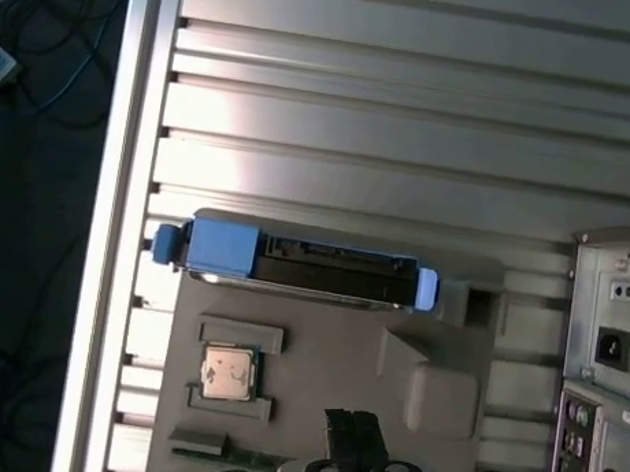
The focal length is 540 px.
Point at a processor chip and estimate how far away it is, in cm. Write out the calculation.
Location: (229, 365)
Edge pixels: (202, 370), (255, 375)
Apparent span = √((255 - 202)² + (375 - 370)²) = 53 px
True span ≈ 3.4 cm
Depth = focal length · true span / apparent span = 540 · 3.4 / 53 = 34.6 cm
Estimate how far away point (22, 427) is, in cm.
116.5
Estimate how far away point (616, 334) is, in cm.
33.3
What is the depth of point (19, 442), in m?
1.165
